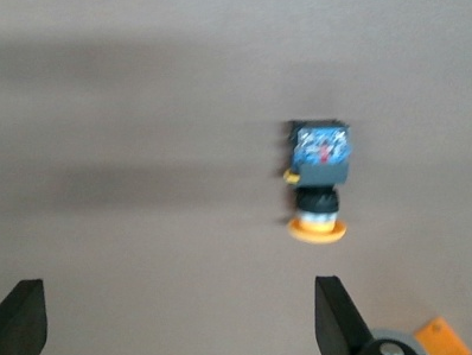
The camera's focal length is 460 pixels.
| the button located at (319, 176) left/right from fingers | Right 8 centimeters |
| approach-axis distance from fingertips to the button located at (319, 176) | 13 centimeters |
